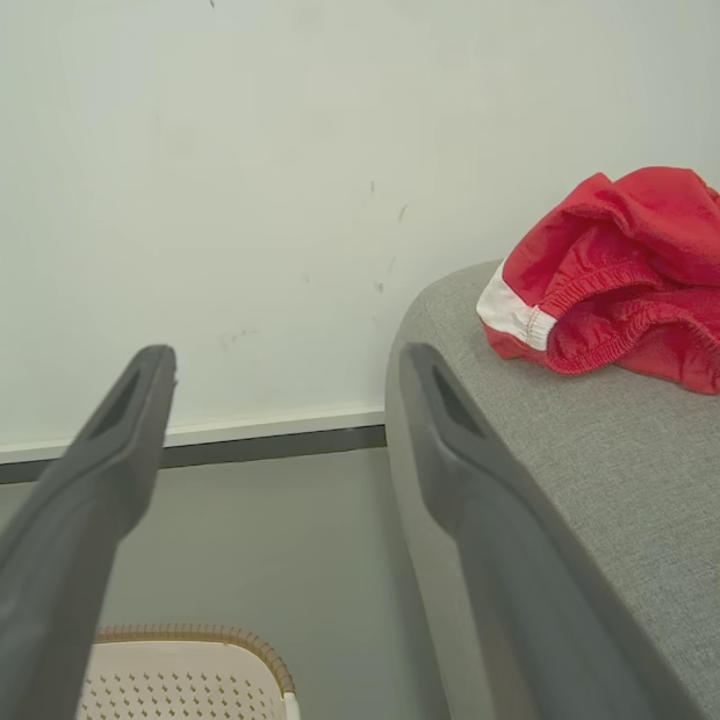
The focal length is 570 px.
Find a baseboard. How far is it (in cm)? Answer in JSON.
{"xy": [339, 419], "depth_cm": 80.4}
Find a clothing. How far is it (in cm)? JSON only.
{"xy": [649, 282], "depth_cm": 33.5}
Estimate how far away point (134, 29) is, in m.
0.58
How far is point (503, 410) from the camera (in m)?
0.37
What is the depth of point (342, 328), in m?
0.74
